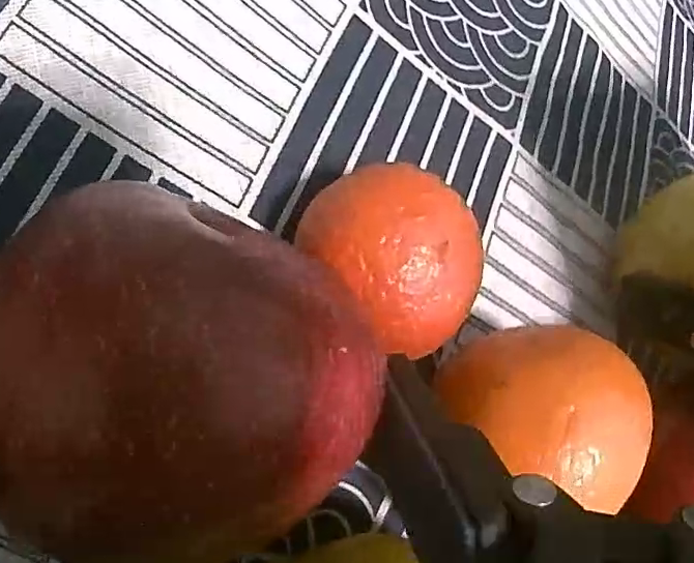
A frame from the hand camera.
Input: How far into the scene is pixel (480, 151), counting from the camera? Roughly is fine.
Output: 20 cm or so.
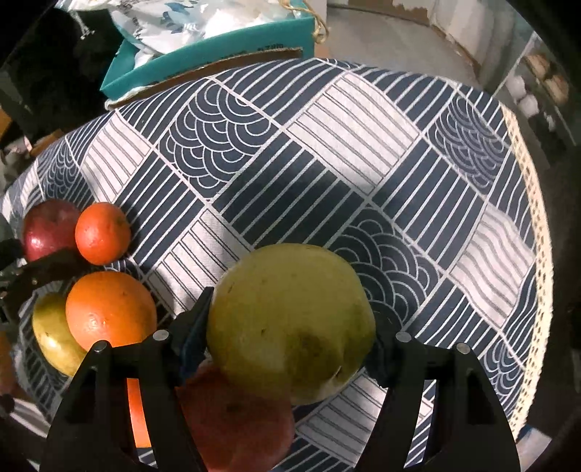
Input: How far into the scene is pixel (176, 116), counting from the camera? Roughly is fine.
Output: 14 cm or so.
